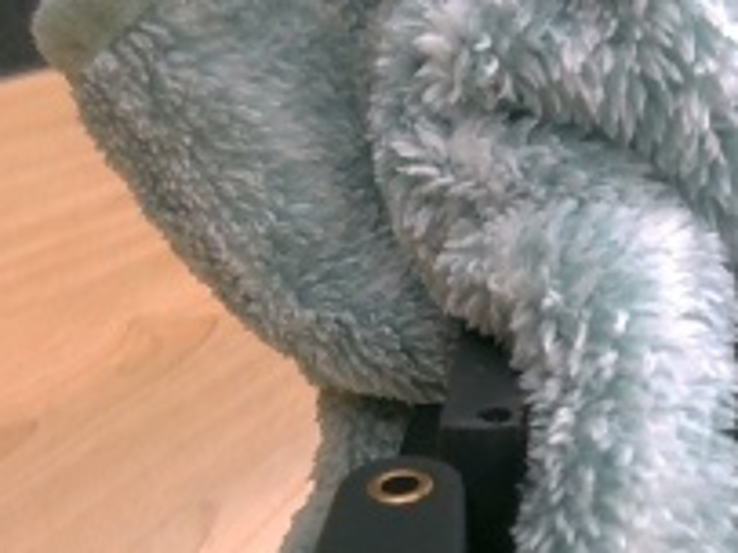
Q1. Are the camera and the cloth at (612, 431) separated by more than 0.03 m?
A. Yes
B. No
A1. A.

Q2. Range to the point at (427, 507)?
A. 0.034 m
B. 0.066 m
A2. B.

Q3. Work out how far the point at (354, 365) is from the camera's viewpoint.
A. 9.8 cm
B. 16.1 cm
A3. A.

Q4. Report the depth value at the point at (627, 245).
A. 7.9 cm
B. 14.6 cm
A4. A.

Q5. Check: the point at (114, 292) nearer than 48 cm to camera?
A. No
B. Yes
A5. B.

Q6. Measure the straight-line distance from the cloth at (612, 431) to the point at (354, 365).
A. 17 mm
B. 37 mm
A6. B.

